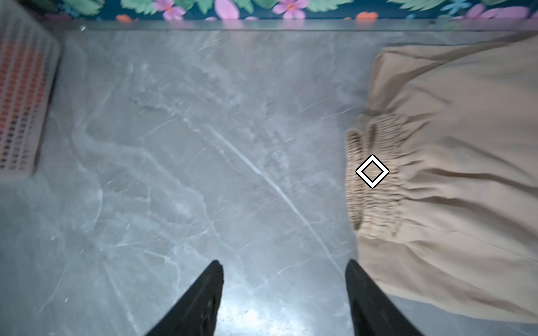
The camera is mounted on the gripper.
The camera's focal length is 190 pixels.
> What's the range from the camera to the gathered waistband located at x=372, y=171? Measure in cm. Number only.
23.2
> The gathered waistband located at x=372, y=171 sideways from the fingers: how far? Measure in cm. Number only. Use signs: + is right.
+11.5
